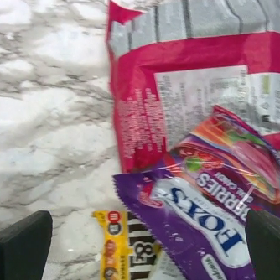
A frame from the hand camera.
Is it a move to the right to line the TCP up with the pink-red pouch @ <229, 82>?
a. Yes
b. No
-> a
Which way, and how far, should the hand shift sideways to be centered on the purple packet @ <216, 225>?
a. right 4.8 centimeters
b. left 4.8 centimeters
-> a
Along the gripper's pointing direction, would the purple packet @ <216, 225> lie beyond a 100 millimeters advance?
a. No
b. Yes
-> a
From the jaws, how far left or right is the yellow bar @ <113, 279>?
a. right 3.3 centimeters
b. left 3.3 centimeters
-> b
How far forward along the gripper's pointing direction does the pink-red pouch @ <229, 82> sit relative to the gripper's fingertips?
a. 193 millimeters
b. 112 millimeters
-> a
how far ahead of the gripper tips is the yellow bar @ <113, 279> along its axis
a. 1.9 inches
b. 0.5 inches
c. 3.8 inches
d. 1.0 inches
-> d
